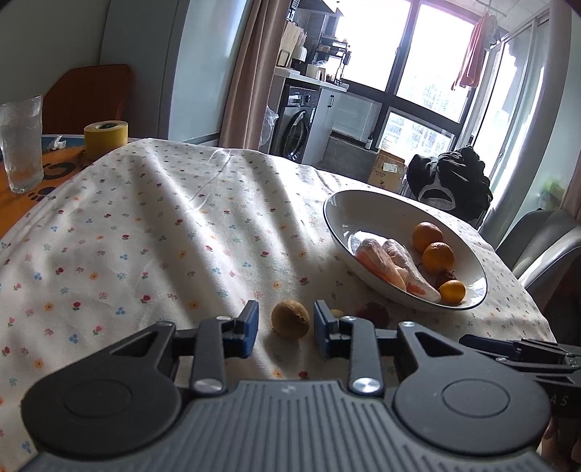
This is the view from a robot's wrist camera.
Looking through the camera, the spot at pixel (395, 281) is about 21.1 centimeters away.
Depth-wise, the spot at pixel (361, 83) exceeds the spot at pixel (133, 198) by 211.3 centimeters.
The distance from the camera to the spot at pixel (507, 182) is 97.3 centimeters.
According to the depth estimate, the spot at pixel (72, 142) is 38.1 centimeters from the camera.
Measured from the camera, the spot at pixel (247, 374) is 14.6 centimeters away.
